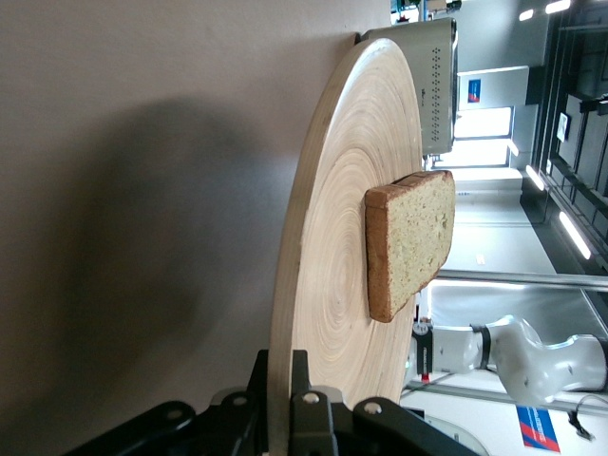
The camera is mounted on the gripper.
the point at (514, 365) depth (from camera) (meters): 0.802
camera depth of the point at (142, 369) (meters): 0.192
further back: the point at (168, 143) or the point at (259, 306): point at (259, 306)
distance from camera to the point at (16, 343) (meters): 0.133
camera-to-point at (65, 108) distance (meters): 0.149
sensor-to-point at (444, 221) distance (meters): 0.334
